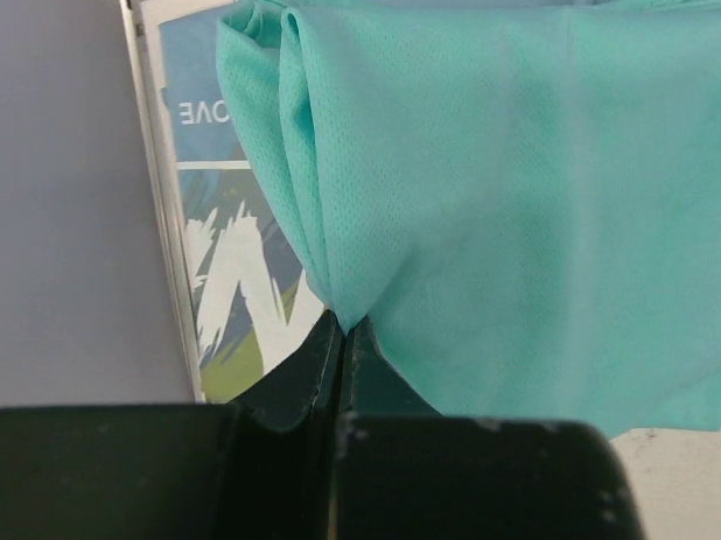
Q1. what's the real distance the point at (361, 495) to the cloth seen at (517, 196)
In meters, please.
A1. Around 0.162 m.

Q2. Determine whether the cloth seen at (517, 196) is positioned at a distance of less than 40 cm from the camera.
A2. Yes.

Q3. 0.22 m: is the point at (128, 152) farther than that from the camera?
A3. Yes.

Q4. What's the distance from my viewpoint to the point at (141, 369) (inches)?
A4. Around 13.8 in.

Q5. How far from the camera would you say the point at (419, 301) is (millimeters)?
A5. Around 156 mm.

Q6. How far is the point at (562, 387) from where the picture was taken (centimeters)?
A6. Around 19.9 cm.

